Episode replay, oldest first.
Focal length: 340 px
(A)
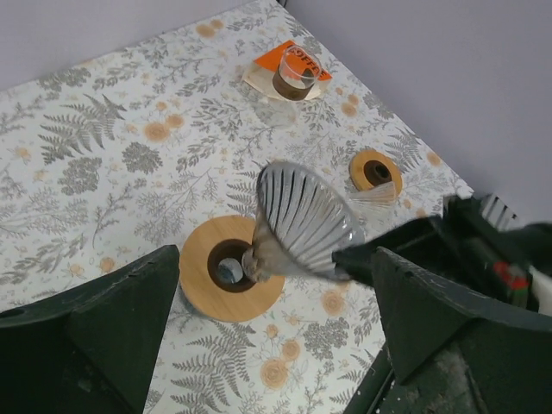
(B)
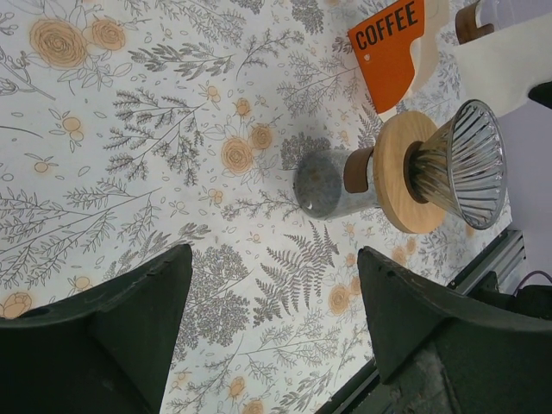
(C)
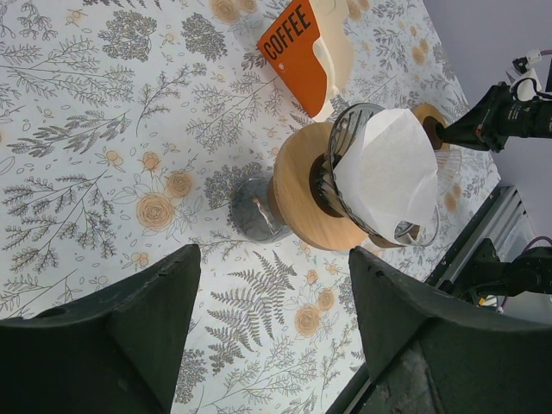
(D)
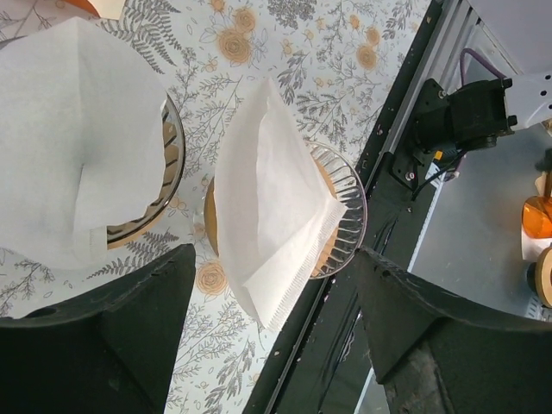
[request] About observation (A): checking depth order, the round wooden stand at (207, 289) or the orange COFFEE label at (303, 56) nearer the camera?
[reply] It looks like the round wooden stand is nearer.
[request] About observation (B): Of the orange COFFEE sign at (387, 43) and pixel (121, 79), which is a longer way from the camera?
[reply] Farther: the orange COFFEE sign at (387, 43)
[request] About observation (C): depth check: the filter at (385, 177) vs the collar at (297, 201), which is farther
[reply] That would be the collar.
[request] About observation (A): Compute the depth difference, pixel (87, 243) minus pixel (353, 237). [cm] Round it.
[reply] Roughly 17 cm.
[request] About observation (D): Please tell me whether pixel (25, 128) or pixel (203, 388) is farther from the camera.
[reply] Pixel (203, 388) is further.
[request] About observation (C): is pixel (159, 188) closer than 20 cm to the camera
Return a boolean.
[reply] False
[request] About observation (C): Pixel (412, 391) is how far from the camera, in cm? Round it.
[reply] It's 8 cm away.
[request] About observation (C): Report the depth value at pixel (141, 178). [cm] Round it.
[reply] 36 cm from the camera.
